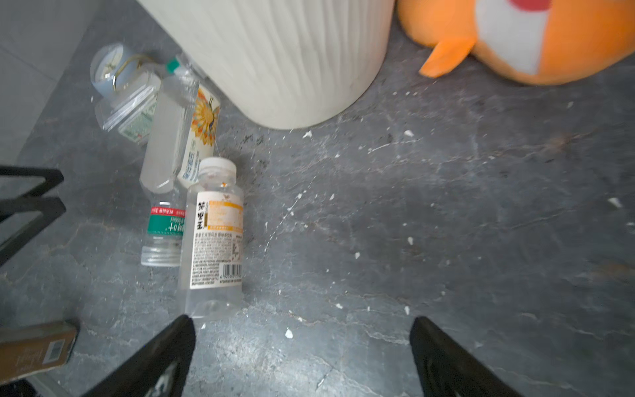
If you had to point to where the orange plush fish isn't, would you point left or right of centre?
Left
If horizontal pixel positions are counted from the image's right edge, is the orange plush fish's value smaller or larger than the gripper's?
Smaller
